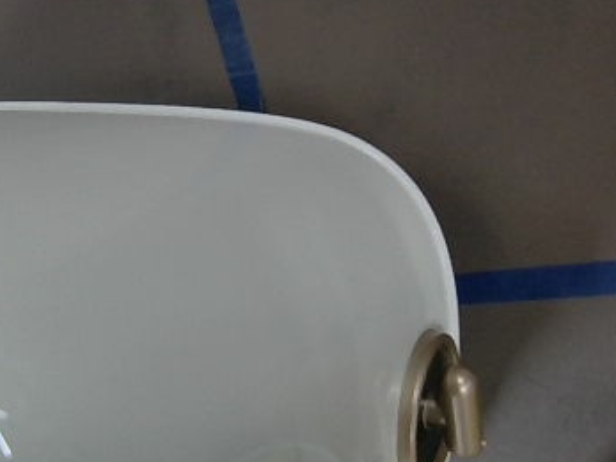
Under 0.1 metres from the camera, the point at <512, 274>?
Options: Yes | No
No
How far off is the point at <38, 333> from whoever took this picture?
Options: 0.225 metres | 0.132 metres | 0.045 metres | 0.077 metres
0.132 metres
